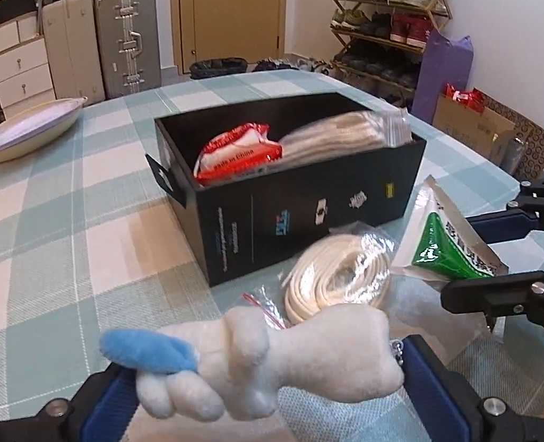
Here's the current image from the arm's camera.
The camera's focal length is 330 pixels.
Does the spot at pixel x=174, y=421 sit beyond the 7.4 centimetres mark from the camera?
Yes
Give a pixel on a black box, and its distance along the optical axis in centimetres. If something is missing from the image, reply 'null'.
x=295, y=193, 19.0 centimetres
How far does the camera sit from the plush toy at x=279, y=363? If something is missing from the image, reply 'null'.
Approximately 9.5 centimetres
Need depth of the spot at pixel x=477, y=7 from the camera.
Approximately 105.9 centimetres
